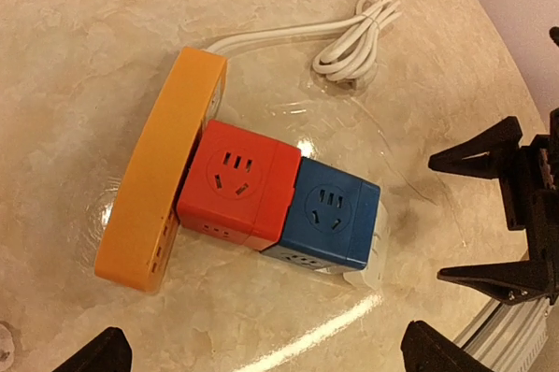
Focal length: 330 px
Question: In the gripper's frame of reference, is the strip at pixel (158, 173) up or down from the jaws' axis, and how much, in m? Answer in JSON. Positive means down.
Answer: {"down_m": -0.015}

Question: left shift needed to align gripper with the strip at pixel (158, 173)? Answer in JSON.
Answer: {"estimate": true}

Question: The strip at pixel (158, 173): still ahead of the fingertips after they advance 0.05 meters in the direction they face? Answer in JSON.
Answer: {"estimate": true}

